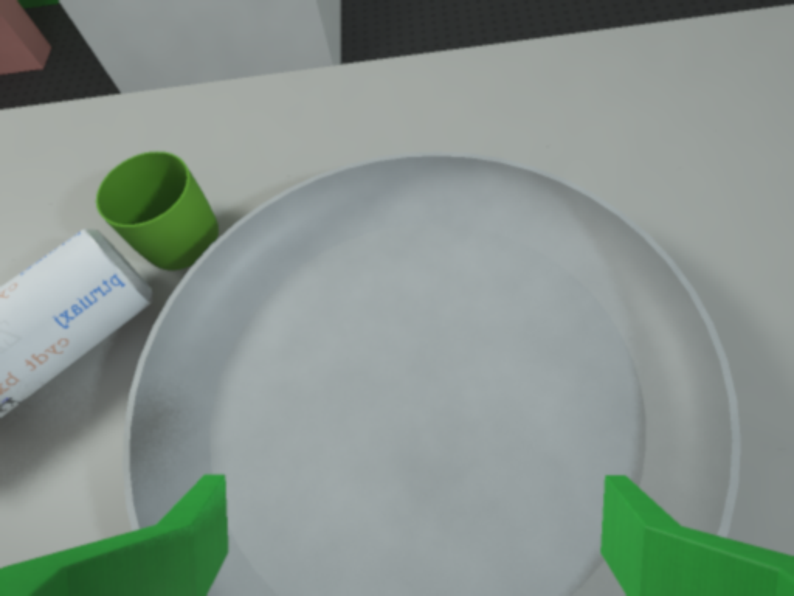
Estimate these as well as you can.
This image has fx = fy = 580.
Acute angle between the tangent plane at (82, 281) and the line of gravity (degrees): 55
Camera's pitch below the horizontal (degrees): 60
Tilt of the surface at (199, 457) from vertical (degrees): 66
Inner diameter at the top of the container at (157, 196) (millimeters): 52
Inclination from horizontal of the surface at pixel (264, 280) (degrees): 25
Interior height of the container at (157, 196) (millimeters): 47
